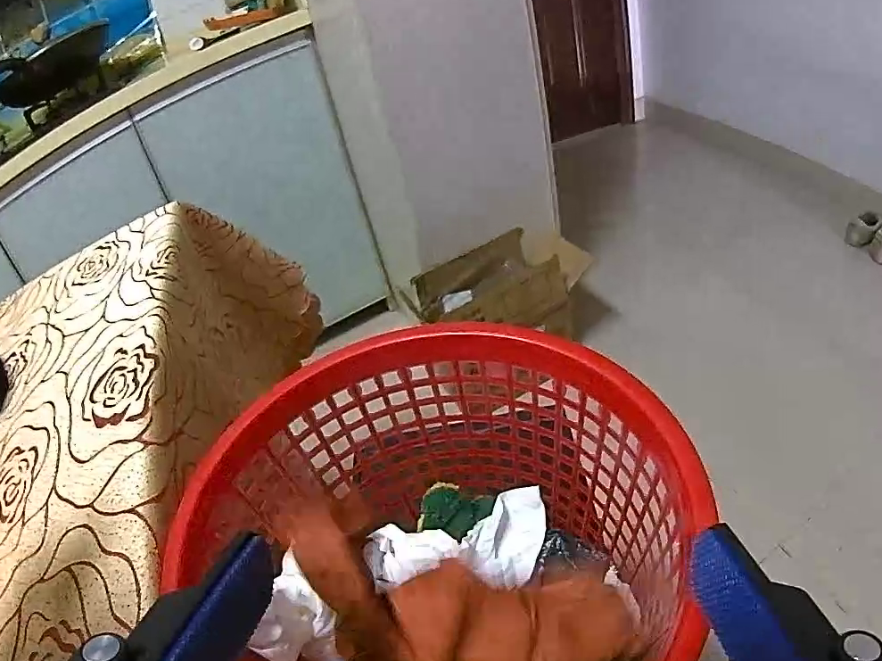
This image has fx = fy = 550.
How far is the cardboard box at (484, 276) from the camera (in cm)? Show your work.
Physical span ~ 27.4 cm
Edges: (428, 270), (572, 286)
Span in pixels = sqrt((572 - 428)**2 + (286 - 270)**2) = 145 px
Distance = focal length * physical span / span in pixels = 550 * 27.4 / 145 = 103.9 cm
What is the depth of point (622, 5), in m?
1.720
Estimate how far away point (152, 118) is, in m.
0.799
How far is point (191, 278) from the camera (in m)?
0.389
